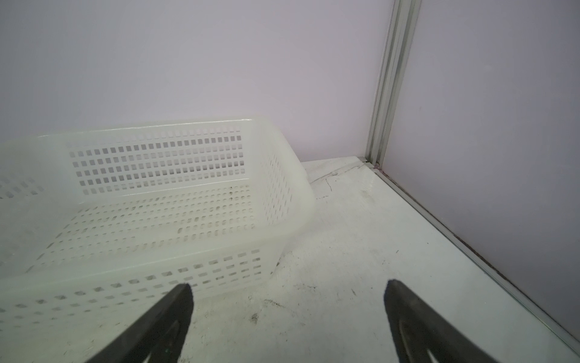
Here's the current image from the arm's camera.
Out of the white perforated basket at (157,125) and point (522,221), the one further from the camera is the white perforated basket at (157,125).
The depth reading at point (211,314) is 19.2 cm.
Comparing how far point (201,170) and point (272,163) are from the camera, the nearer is point (272,163).
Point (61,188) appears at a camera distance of 29.4 cm.
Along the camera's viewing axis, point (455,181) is 31.1 cm out.
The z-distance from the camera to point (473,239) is 29.3 cm.
